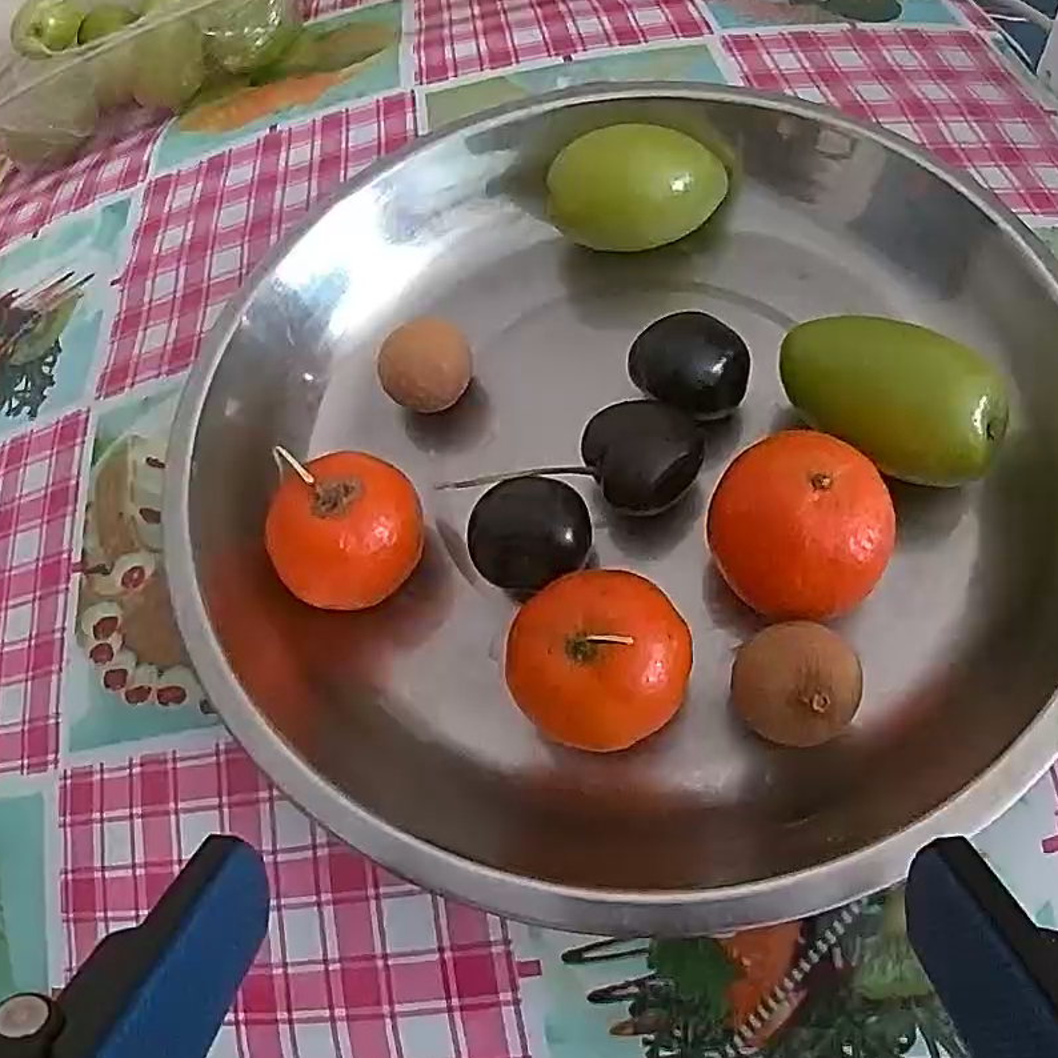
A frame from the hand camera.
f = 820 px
Query: What's the brown fruit @ x=796, y=678's width in millimetres? Just the number.
Result: 26
Query: In this picture, how far from the camera is the round metal tray in millimetres? Just the number.
Result: 168
Query: What's the as-the-crow-flies distance from the brown fruit @ x=796, y=678 to the round metal tray @ x=988, y=636 in millimetres? Just the number.
Result: 52
